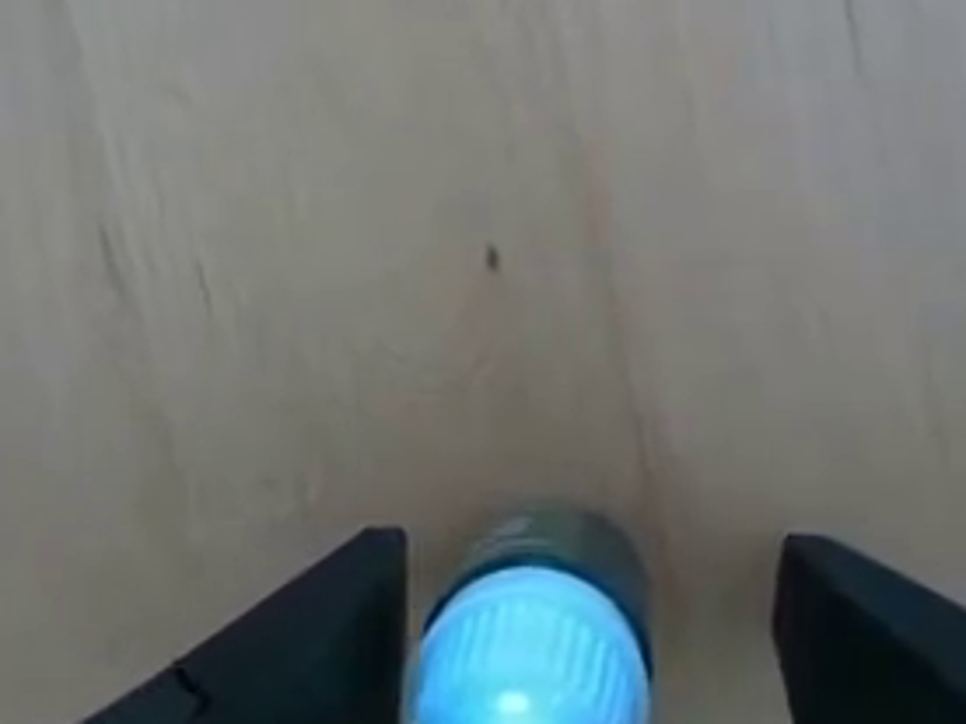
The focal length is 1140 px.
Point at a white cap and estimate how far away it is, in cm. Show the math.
Location: (526, 715)
Endpoints: (411, 718), (645, 718)
Size in pixels = 645 - 411 = 234 px
True size ≈ 1.6 cm
Depth = focal length * true size / size in pixels = 1140 * 1.6 / 234 = 7.8 cm
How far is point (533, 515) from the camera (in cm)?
10.9
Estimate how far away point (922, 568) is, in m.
0.106
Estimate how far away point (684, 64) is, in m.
0.105
